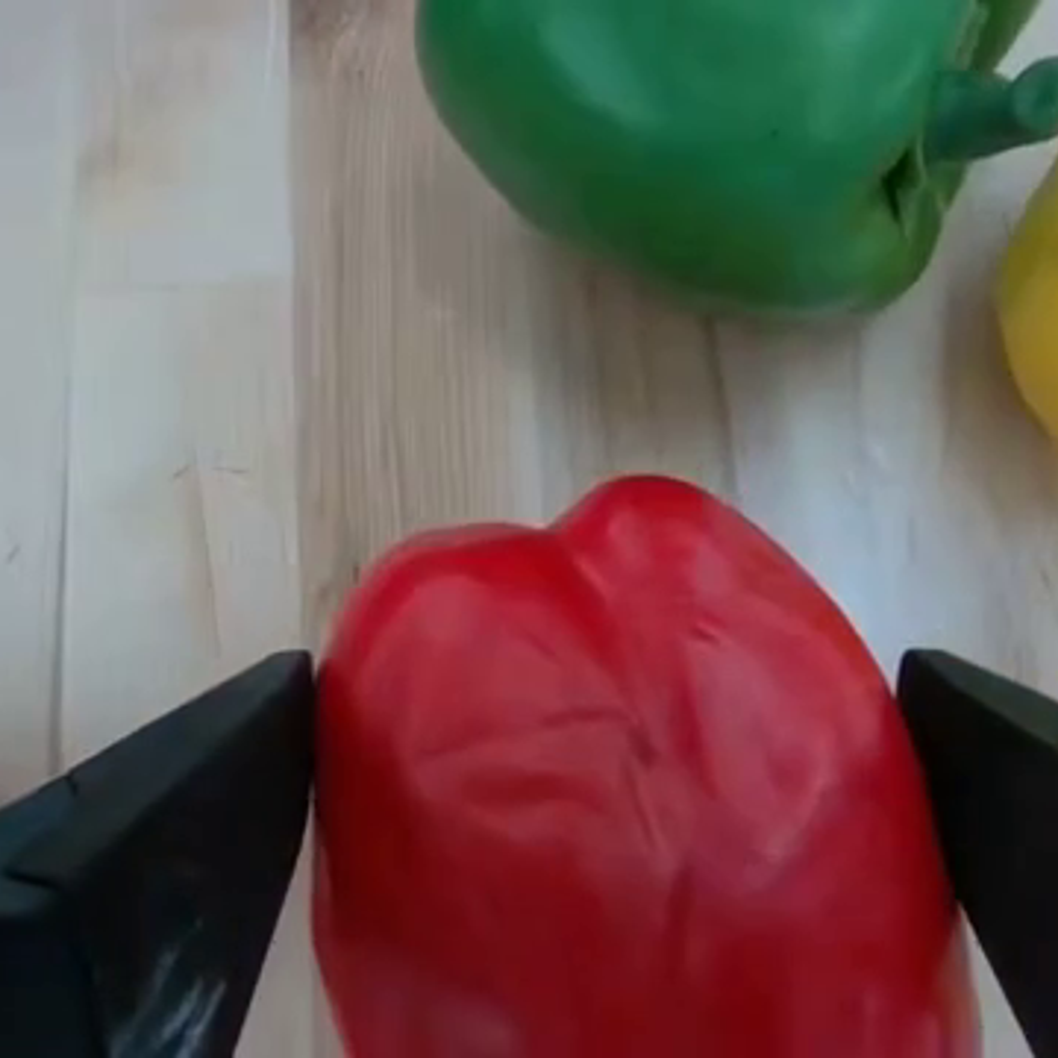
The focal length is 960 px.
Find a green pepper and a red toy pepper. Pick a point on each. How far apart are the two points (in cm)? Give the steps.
Green pepper: pixel (733, 142), depth ≈ 11.1 cm
Red toy pepper: pixel (636, 877), depth ≈ 8.5 cm
Gap across the image ≈ 7.8 cm
Depth gap = 11.1 − 8.5 = 2.6 cm
Total distance = √(gap across the image² + depth gap²) = √(7.8² + 2.6²) = 8.2 cm
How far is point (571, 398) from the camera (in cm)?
17.0
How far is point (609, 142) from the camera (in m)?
0.12
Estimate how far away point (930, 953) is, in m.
0.09
